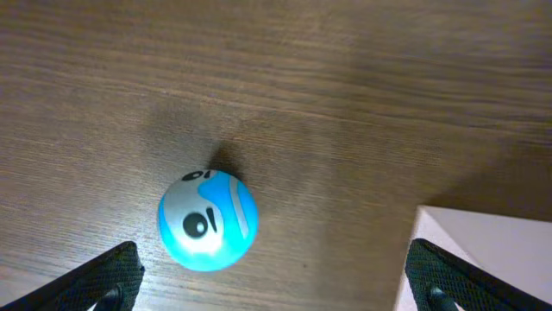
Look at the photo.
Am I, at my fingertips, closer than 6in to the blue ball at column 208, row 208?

yes

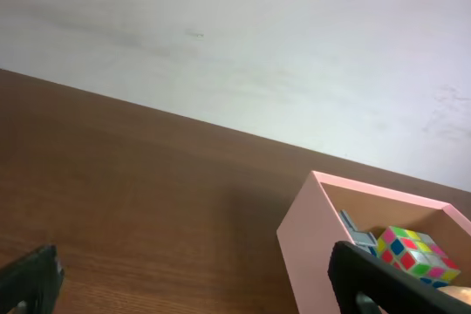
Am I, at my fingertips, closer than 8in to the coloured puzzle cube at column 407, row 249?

no

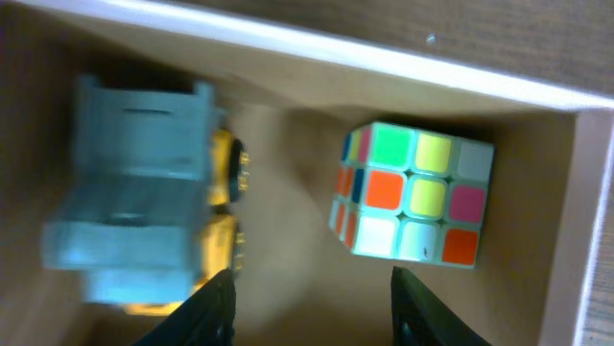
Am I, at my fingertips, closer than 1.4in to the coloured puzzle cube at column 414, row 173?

no

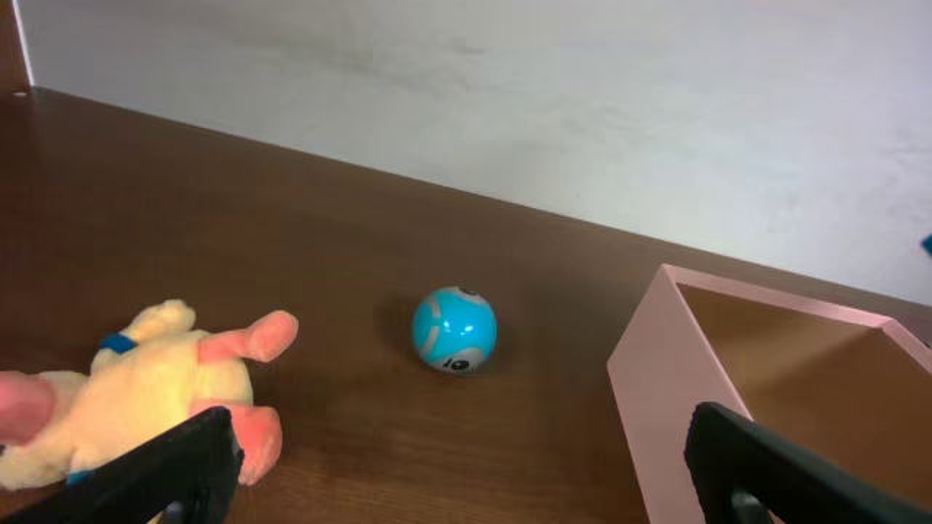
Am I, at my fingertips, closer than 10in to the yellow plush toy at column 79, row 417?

yes

